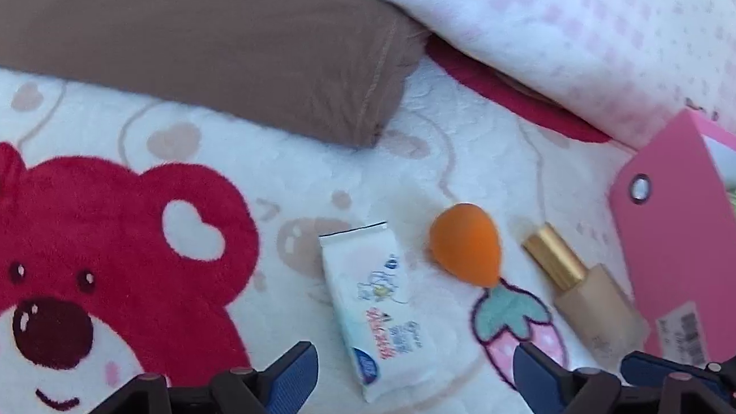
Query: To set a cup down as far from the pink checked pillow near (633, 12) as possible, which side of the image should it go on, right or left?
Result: Left
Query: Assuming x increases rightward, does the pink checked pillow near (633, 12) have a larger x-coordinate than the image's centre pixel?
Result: Yes
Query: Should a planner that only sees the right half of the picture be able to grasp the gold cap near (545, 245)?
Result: Yes
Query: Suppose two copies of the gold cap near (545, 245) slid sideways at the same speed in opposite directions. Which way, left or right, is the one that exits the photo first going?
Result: Right
